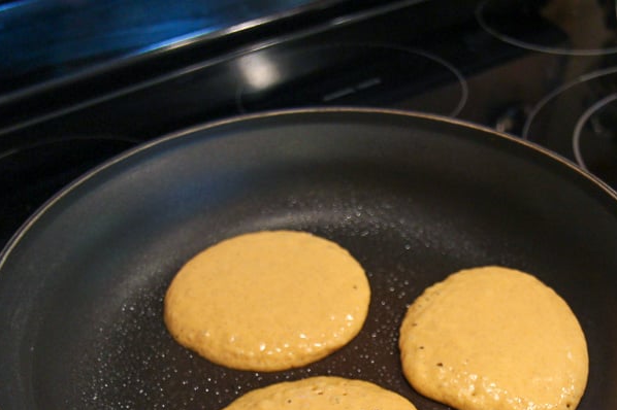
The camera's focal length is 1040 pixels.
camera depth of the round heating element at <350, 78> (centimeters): 69.7
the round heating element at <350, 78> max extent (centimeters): 14.9
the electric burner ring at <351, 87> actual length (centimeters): 14.8
